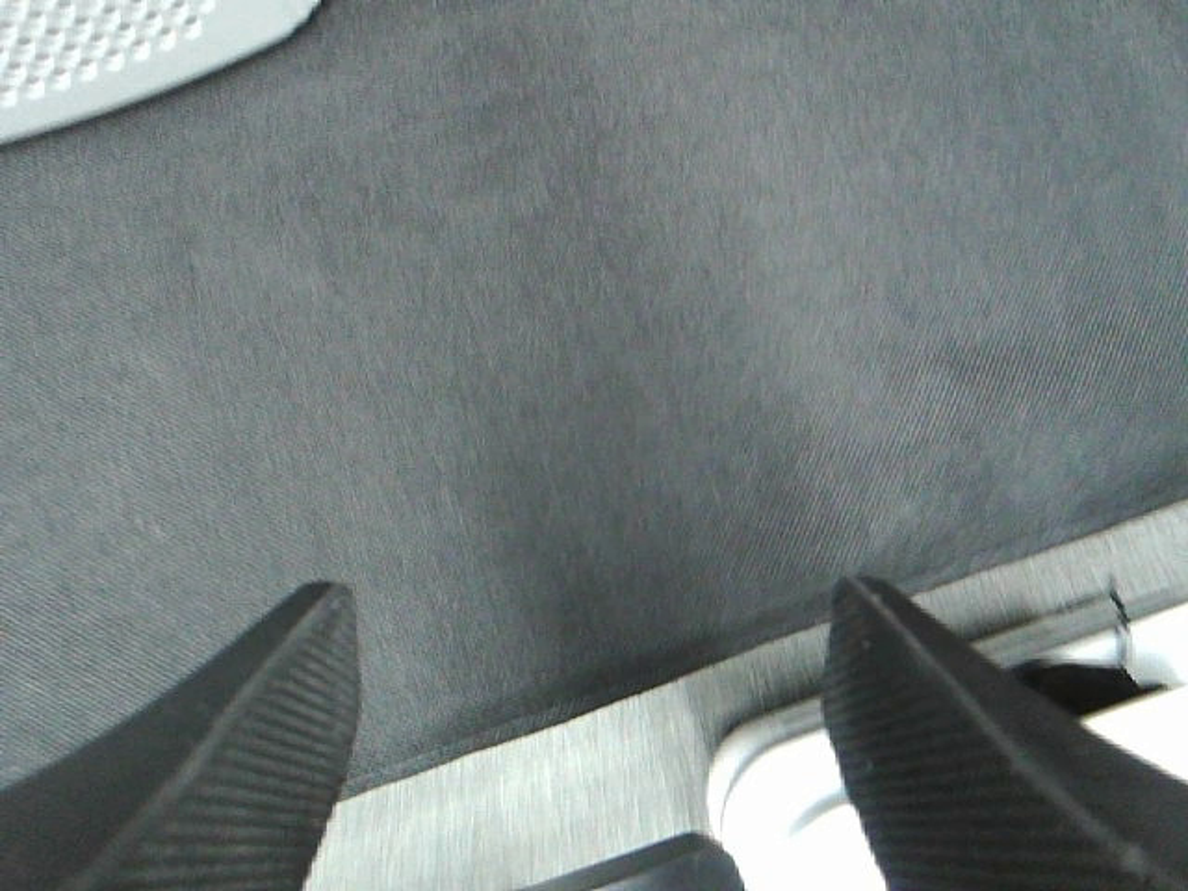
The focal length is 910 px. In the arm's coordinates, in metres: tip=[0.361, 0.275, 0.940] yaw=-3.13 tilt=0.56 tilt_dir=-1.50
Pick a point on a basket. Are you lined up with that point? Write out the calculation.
Basket: pixel (130, 45)
Spot straight below the gripper: (598, 605)
Error right in the picture ≈ -0.175 m
Error up in the picture ≈ 0.200 m
Picture right, in the arm's axes = (cos(yaw), sin(yaw)) = (cos(-3.13), sin(-3.13)) = (-1.000, -0.012)
Picture up, in the arm's axes = (-sin(yaw), cos(yaw)) = (0.012, -1.000)
Move = error right · picture right + error up · picture up = -0.175 · (-1.000, -0.012) + 0.200 · (0.012, -1.000) = (0.177, -0.198) m
Goal = tip + move = (0.361, 0.275) + (0.177, -0.198) = (0.538, 0.077) m
Distance to move = √(0.177² + (-0.198)²) = 0.266 m
Lined up (within 0.02 m)? 0.266 ≥ 0.02, so no
